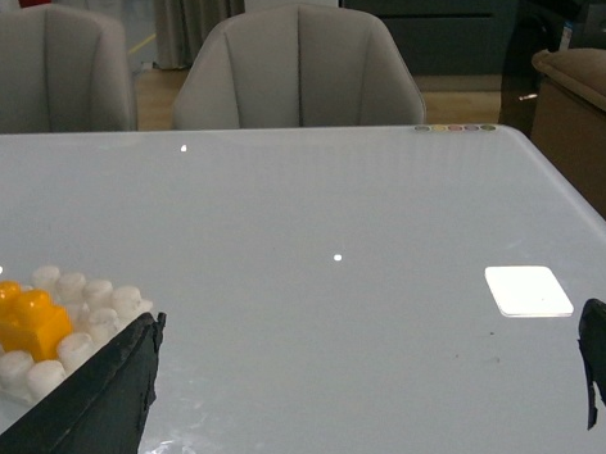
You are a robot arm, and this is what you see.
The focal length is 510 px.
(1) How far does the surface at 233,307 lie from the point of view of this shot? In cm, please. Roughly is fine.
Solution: 50 centimetres.
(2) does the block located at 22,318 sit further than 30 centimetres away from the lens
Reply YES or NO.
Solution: YES.
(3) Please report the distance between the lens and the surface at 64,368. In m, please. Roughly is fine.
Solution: 0.40 metres.
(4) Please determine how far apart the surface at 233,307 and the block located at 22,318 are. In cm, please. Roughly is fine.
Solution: 18 centimetres.
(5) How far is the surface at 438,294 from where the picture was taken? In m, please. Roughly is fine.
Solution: 0.51 metres.
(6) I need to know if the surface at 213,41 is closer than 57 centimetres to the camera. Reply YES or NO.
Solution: NO.
